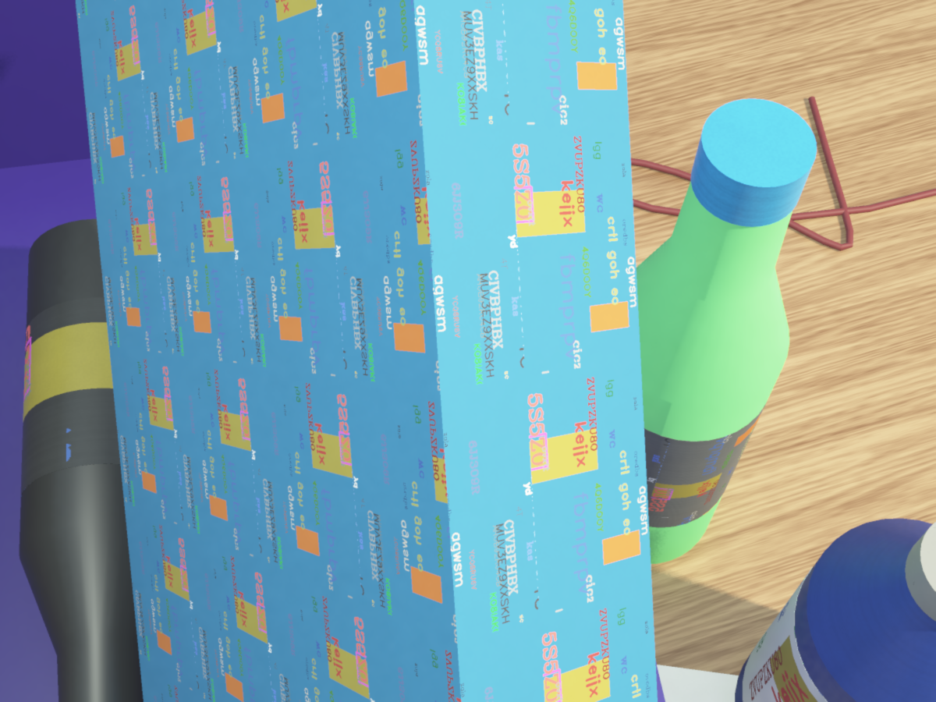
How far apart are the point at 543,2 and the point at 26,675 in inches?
13.69

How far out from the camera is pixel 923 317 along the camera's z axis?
564mm

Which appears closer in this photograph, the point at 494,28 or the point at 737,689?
the point at 494,28

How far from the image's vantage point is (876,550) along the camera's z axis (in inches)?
14.42

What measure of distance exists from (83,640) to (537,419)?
24.4 centimetres

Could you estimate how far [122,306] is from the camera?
0.393 metres

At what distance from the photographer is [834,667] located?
0.364m

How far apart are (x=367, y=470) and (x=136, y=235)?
5.59 inches

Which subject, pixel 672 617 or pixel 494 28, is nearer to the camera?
pixel 494 28

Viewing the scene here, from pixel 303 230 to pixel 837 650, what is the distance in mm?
206

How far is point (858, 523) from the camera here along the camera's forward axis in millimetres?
511

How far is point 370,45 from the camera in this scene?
0.836 feet

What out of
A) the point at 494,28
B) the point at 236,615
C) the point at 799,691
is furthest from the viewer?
the point at 799,691

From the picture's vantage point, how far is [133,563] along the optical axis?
16.25 inches

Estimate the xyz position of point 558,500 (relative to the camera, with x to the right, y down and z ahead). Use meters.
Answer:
(0.020, 0.033, 0.268)

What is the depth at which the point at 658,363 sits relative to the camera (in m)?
0.377

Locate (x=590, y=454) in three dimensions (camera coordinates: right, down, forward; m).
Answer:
(0.028, 0.023, 0.273)

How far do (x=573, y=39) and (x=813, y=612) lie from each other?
0.202 metres

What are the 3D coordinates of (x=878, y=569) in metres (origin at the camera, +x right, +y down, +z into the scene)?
(0.122, 0.065, 0.359)

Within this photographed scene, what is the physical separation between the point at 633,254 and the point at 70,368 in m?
0.276

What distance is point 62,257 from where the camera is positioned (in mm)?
501

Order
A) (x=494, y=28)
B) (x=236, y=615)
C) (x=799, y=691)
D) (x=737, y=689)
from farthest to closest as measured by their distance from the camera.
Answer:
(x=737, y=689), (x=799, y=691), (x=236, y=615), (x=494, y=28)
